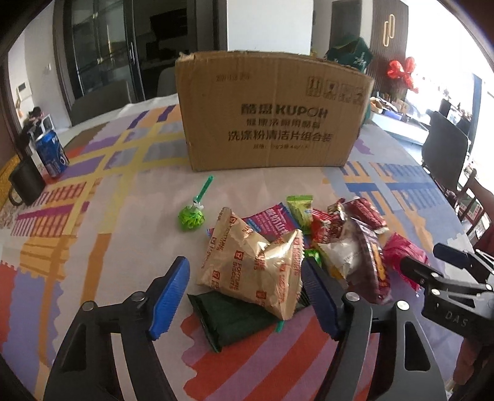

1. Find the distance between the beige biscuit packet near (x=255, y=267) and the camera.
11.1 centimetres
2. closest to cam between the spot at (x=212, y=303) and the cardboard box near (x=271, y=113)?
The spot at (x=212, y=303)
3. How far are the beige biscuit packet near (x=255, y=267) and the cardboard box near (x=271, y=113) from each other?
15.8 centimetres
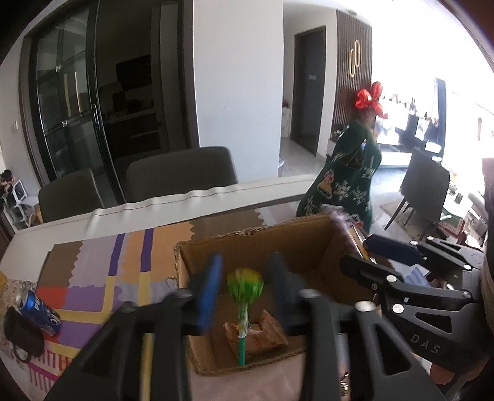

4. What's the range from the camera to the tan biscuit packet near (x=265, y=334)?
21.2 centimetres
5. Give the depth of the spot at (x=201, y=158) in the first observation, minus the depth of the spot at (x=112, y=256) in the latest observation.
-12.6 centimetres
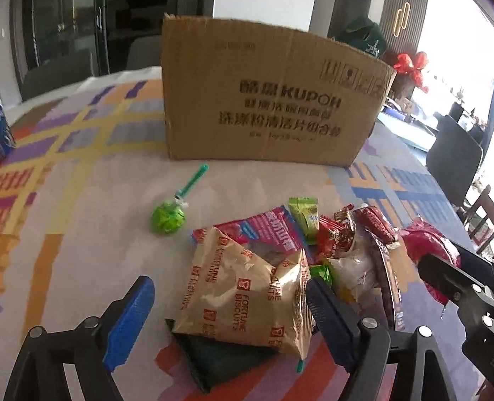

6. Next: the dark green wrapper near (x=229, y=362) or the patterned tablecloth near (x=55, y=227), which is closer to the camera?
The dark green wrapper
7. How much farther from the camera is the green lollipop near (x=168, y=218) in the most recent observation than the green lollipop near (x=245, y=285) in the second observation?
4.0 centimetres
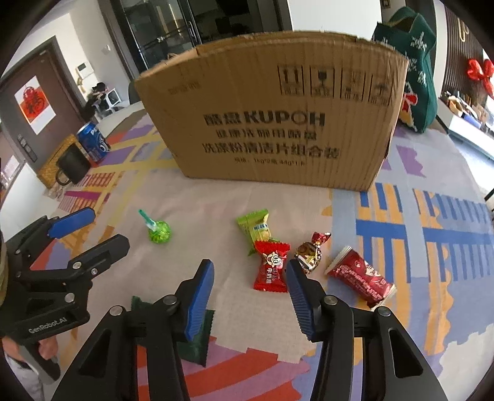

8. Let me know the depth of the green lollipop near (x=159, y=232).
17.7 centimetres
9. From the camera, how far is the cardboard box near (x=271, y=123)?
13.7 centimetres
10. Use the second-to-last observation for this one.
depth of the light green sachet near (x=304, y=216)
16.9 centimetres
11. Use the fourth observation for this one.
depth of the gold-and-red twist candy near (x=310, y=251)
14.0 centimetres
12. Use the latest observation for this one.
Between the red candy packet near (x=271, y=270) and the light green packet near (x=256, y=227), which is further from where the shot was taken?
The light green packet
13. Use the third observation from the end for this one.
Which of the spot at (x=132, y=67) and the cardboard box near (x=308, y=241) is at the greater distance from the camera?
The spot at (x=132, y=67)
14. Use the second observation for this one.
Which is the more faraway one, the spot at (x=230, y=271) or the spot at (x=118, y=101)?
The spot at (x=118, y=101)
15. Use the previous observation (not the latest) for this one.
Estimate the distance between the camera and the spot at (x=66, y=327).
9.0 centimetres
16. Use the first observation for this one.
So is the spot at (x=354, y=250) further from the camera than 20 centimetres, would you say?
No
